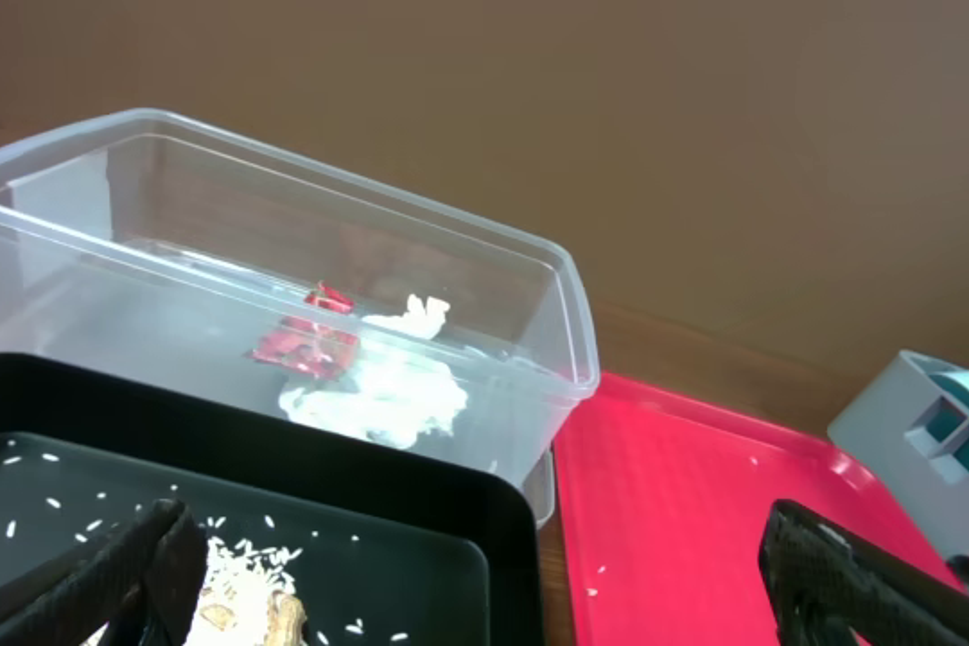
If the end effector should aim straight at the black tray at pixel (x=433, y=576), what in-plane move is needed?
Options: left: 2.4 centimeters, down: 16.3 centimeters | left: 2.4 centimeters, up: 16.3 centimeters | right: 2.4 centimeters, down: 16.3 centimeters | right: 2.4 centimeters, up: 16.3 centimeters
left: 2.4 centimeters, down: 16.3 centimeters
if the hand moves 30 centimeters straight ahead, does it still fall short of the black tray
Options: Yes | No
No
